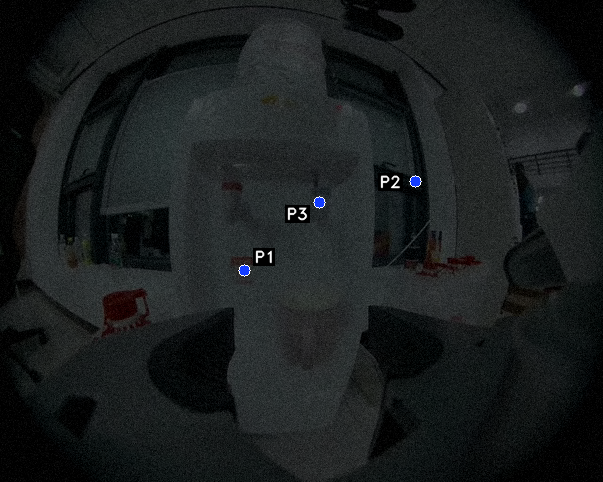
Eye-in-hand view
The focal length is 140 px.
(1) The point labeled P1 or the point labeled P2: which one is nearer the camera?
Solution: The point labeled P1
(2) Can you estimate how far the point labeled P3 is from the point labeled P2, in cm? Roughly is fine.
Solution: 127 cm
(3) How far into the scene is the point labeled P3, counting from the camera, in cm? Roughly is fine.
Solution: 16 cm
